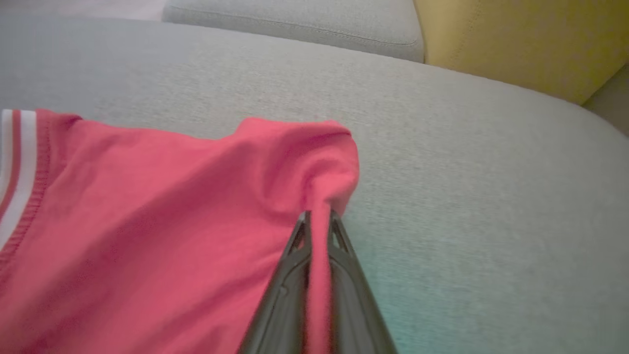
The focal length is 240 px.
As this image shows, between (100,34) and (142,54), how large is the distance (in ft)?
0.311

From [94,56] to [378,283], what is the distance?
390 mm

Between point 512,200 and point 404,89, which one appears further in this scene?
point 404,89

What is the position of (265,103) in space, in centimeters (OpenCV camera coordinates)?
(-5.0, -9.4, 24.5)

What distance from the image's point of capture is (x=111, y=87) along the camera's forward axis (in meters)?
0.235

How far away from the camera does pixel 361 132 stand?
0.236 meters

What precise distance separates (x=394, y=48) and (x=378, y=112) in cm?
33.4

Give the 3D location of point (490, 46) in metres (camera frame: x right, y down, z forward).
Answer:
(0.308, -0.262, 0.412)

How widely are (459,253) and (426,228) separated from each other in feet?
0.094

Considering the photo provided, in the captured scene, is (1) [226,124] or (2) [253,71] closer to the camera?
(1) [226,124]

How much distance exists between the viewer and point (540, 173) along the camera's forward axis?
0.815 feet

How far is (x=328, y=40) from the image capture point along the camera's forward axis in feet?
1.559

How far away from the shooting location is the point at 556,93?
1.451ft

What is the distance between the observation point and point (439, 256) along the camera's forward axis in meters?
0.172

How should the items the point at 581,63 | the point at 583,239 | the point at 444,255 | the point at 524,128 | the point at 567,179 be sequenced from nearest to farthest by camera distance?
1. the point at 444,255
2. the point at 583,239
3. the point at 567,179
4. the point at 524,128
5. the point at 581,63

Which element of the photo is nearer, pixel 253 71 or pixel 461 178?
pixel 461 178

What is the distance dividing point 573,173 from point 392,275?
27.1 cm

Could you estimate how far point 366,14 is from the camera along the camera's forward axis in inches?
21.21

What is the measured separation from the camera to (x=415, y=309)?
0.496 ft

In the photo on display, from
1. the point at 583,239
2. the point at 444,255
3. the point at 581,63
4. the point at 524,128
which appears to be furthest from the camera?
the point at 581,63

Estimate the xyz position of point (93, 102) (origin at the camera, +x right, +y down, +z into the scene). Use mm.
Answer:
(-207, -88, 219)

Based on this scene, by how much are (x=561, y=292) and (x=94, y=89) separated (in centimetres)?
44.3

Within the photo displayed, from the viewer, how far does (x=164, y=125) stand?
209 millimetres
